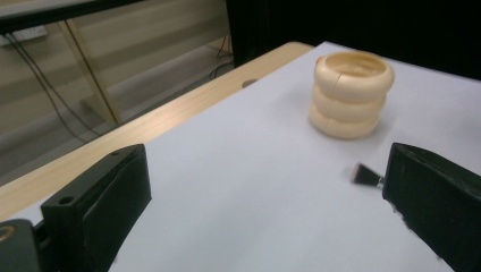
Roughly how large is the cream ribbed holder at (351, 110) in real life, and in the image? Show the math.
Physical size ≈ 12.6 cm
Opposite edges: (345, 137), (357, 52)
Apparent size = √((357 - 345)² + (137 - 52)²) = 86 px
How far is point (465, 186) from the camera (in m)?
0.061
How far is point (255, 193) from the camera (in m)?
0.300
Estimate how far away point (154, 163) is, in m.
0.346
